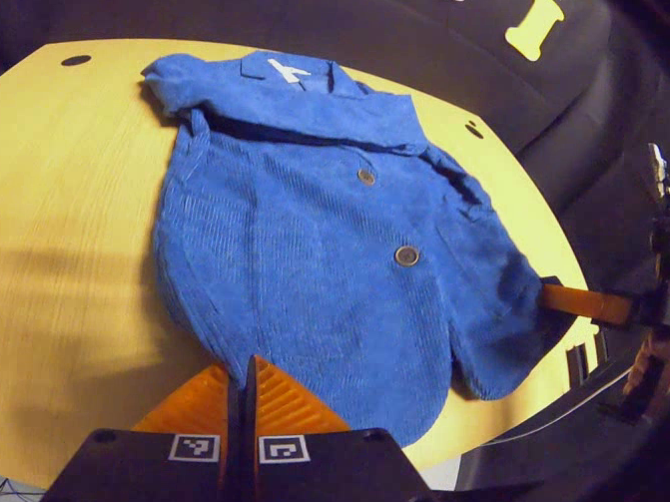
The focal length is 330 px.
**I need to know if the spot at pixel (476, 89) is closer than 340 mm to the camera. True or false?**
False

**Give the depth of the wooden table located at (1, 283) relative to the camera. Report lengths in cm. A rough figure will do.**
14

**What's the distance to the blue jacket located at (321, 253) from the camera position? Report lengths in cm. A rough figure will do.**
27

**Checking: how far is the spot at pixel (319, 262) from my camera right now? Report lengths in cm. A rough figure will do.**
27

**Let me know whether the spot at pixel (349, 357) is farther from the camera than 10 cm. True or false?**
True

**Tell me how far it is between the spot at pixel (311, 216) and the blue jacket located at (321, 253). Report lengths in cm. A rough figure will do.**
5

